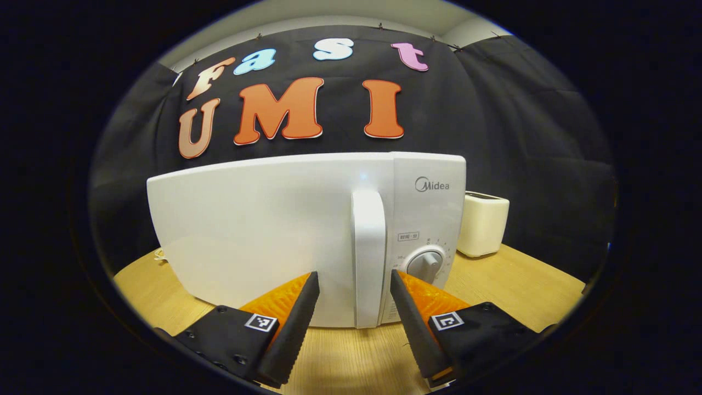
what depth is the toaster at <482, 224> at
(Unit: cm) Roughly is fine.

31 cm

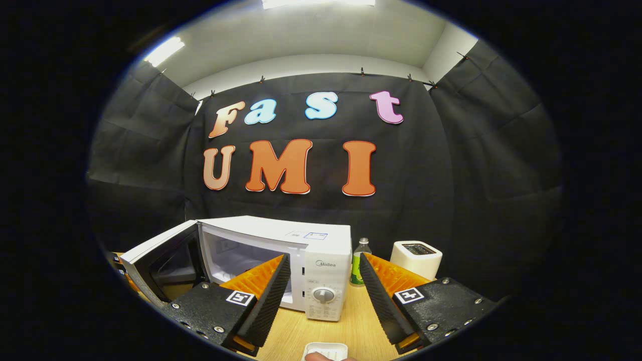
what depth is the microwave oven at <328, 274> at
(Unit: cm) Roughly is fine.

24 cm

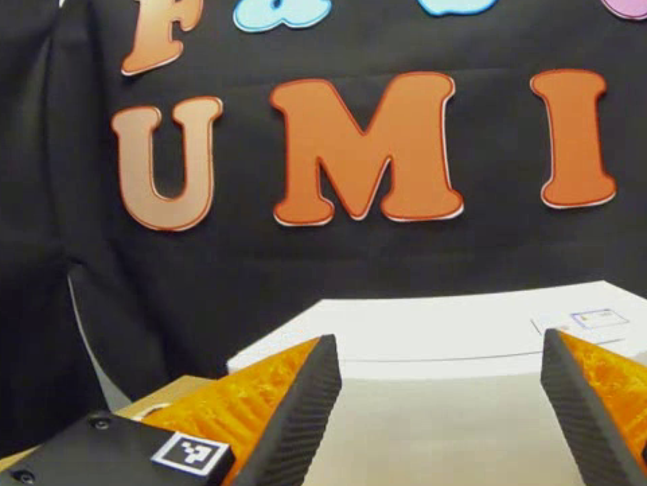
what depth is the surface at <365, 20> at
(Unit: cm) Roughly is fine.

77 cm

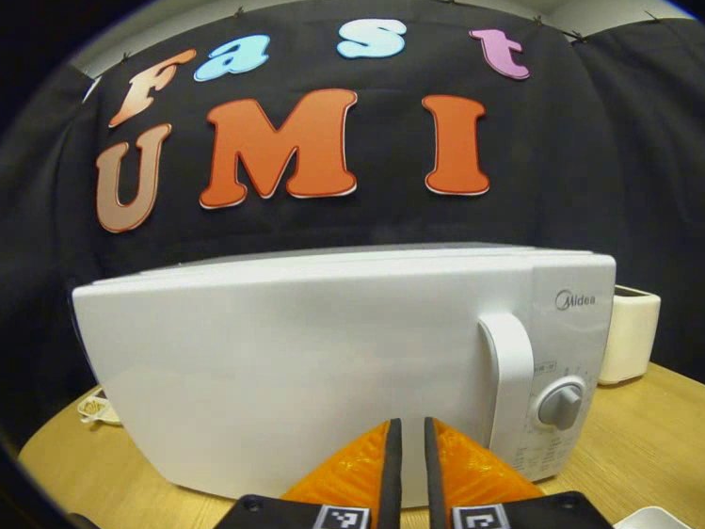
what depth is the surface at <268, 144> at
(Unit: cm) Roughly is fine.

63 cm

